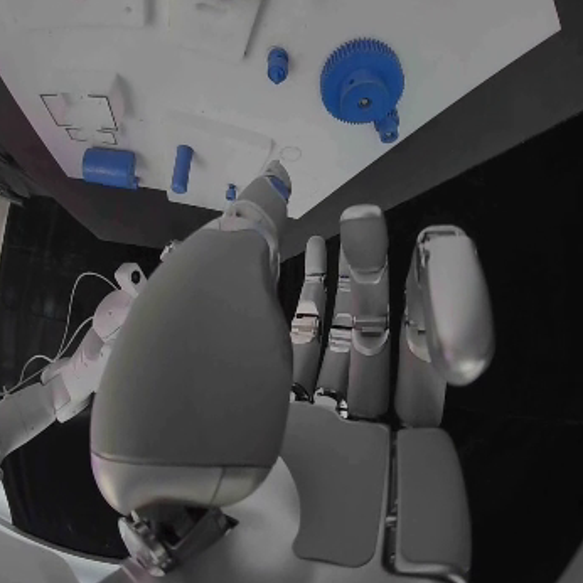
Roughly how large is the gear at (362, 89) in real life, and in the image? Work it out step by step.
True size ~ 4.9 cm
Edge pixels: (362, 39), (362, 122)
Apparent size = 122 - 39 = 83 px
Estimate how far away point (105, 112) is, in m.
0.140
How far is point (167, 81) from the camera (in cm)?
14.5
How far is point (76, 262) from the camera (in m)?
1.035
